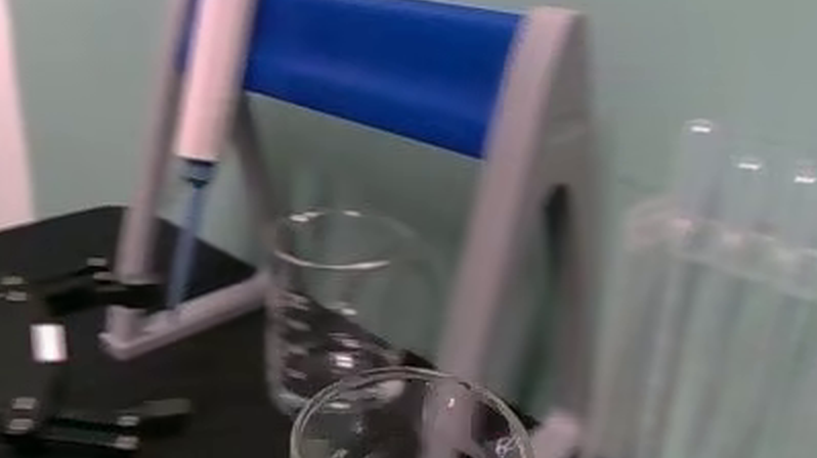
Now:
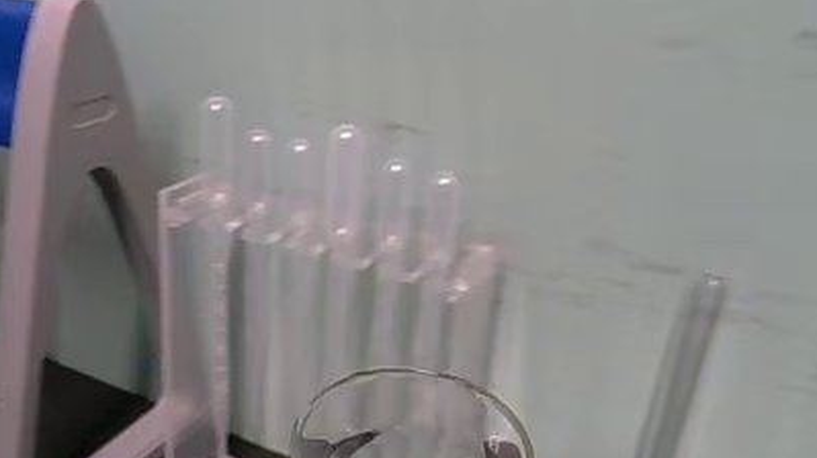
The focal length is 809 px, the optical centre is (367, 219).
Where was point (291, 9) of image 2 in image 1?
[779, 27]
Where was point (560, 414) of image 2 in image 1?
out of view
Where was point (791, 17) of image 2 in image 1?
out of view
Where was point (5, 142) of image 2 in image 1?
[474, 151]
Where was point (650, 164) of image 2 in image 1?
out of view
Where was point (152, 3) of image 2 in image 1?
[604, 17]
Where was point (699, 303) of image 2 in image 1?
out of view
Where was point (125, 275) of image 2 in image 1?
[526, 288]
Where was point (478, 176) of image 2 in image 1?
out of view
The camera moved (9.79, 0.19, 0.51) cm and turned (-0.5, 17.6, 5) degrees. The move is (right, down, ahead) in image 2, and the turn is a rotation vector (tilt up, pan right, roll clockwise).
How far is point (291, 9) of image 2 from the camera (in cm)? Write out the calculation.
In image 1: (779, 27)
Lens distortion: small
Corrected for the turn = (779, 27) rotated by (0.5, -17.6, -5) degrees = (485, 16)
Disparity in x = 485 - 291 = 194 px
Pixels from centre = 485 - 367 = 118 px
Depth = (focal length × move right - pixels from centre × move ahead) / disparity = (809 × 9.79 - 118 × 0.51) / 194 = (7920.11 - 60.18) / 194 = 7859.93 / 194 = 40.5 cm
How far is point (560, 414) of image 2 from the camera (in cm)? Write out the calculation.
In image 1: out of view, so can't triangulate
Depth ≈ 39.8 cm
